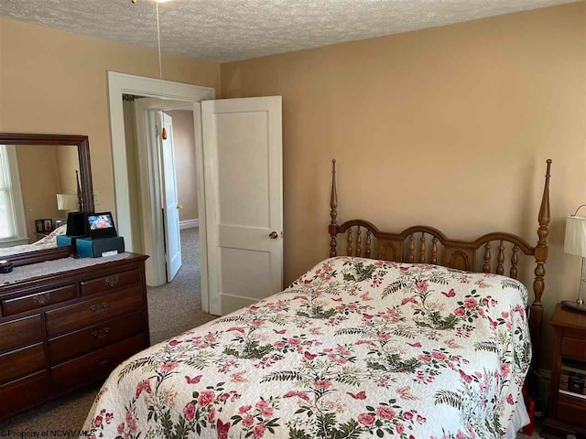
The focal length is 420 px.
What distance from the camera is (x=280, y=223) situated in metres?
3.49

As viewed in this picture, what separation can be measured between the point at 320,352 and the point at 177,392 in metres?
0.65

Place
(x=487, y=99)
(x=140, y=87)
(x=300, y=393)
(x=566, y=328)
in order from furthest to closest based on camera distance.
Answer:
(x=140, y=87) > (x=487, y=99) > (x=566, y=328) > (x=300, y=393)

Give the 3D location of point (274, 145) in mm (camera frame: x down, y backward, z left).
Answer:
(-597, -3412, 152)

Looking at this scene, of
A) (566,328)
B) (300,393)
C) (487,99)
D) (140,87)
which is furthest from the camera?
(140,87)

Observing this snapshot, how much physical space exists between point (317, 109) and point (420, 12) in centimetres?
109

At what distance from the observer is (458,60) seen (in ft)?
8.87

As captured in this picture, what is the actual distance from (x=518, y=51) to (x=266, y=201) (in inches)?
80.8

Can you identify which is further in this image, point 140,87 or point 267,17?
point 140,87

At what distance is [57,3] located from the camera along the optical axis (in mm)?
2258

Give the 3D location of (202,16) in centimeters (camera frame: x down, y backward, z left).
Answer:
(-119, -248, 53)

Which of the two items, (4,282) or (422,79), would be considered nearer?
(4,282)

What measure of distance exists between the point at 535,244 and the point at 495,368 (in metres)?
0.99

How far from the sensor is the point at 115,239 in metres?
2.90

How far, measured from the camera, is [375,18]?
2.56 meters

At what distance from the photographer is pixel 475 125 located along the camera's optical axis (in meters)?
2.69

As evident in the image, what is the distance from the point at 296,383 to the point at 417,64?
2242mm

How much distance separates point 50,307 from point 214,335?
1078 mm

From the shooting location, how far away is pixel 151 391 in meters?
1.66

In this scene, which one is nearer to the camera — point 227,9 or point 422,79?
point 227,9

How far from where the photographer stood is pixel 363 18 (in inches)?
101

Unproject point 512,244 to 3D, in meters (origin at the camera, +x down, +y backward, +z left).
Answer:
(0.16, -2.64, -1.38)

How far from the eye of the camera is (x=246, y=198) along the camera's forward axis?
143 inches
